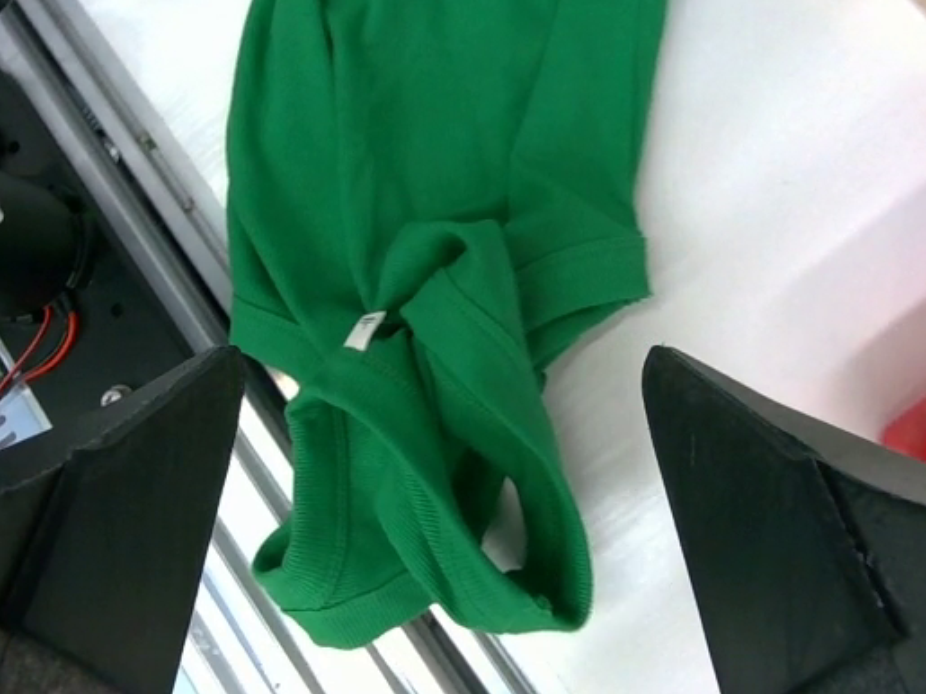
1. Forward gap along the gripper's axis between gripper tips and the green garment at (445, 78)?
approximately 0.186 metres
